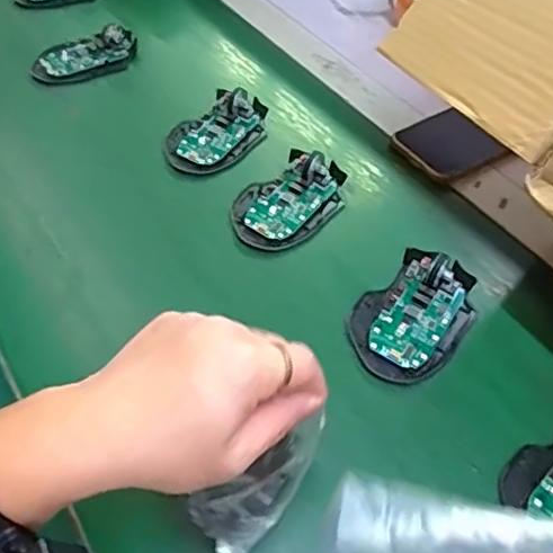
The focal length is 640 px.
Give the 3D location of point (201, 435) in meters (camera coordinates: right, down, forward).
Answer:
(-0.035, 0.073, 0.301)

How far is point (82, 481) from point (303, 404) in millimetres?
115

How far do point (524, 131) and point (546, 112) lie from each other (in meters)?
0.017

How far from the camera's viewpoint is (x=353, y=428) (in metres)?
0.426

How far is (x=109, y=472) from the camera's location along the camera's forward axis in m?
0.290

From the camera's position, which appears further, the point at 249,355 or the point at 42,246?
the point at 42,246

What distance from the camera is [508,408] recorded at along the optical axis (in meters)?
0.459

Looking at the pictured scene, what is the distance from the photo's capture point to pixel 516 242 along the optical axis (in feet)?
1.795

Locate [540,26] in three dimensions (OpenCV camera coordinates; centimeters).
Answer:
(17.0, -16.2, 40.5)

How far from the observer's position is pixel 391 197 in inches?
22.03

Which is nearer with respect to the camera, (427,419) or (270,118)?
(427,419)

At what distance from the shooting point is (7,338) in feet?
1.504

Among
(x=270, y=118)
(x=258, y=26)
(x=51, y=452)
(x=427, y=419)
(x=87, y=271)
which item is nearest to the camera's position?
(x=51, y=452)

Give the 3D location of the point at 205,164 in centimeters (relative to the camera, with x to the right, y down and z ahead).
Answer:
(-6.5, -10.2, 57.0)

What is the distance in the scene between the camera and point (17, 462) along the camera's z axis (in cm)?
28.5

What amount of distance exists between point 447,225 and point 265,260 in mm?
161

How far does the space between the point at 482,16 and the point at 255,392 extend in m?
0.311

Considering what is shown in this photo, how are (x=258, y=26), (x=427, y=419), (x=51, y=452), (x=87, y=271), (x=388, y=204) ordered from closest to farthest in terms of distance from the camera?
(x=51, y=452) → (x=427, y=419) → (x=87, y=271) → (x=388, y=204) → (x=258, y=26)

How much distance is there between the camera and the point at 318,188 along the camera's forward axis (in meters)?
0.554

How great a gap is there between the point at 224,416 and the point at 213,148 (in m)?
0.333

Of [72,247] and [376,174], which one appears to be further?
[376,174]

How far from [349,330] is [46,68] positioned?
42.1 centimetres

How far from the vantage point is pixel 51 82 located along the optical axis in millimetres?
630
